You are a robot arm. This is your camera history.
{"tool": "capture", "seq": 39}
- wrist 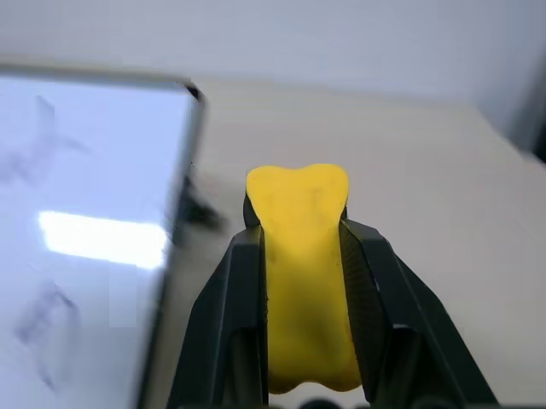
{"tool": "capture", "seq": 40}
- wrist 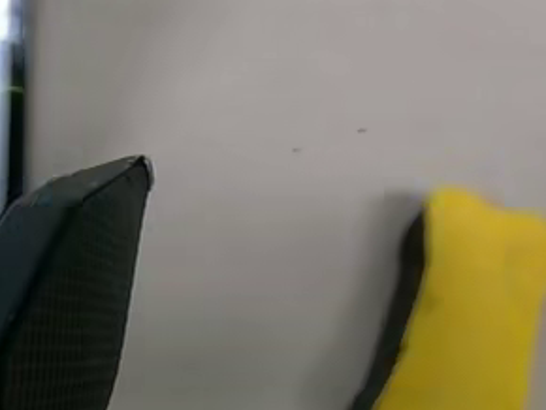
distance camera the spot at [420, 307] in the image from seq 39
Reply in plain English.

6.5 centimetres or so.

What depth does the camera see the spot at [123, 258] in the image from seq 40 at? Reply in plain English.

9.4 centimetres or so.

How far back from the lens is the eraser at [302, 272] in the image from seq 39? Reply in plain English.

Roughly 9.3 centimetres from the viewpoint.

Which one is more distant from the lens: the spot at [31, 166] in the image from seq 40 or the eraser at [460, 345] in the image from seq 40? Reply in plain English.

The spot at [31, 166] in the image from seq 40.

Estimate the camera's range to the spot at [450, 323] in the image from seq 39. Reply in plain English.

The spot at [450, 323] in the image from seq 39 sits about 6.3 centimetres away.

